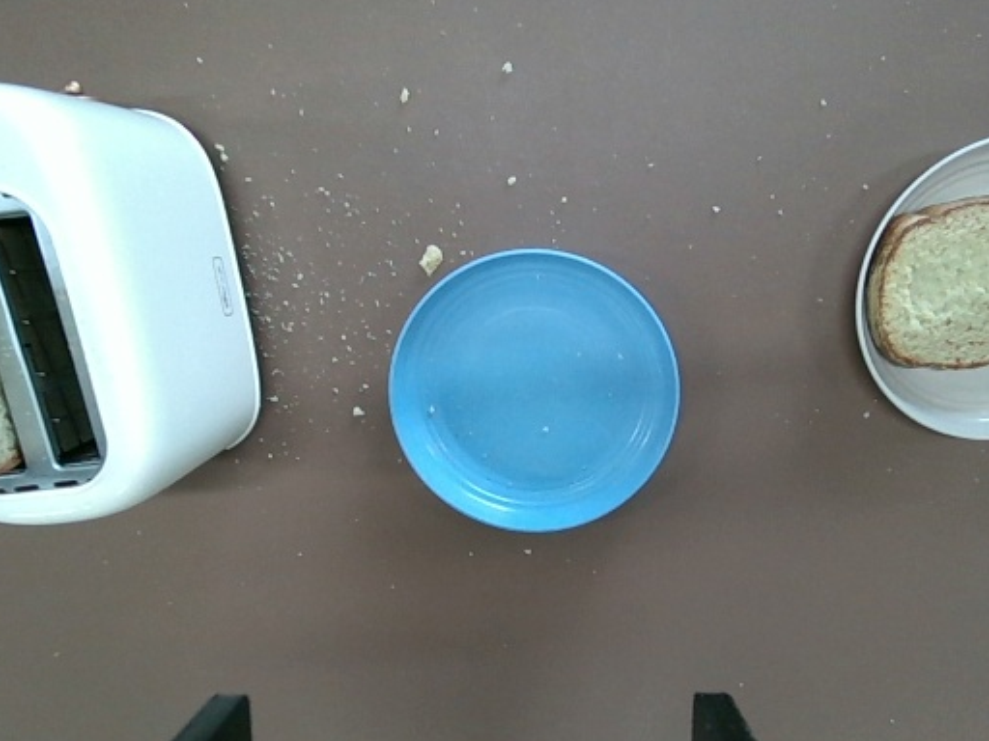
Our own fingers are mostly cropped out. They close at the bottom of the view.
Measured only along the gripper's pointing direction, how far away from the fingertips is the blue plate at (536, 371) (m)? Looks like 0.369 m.
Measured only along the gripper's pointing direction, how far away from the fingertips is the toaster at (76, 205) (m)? Looks like 0.205 m.
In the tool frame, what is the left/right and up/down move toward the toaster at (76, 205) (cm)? The alignment correction needed for the toaster at (76, 205) in gripper coordinates is 20.4 cm to the left and 15.1 cm up.
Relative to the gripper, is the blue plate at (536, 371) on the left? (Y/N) N
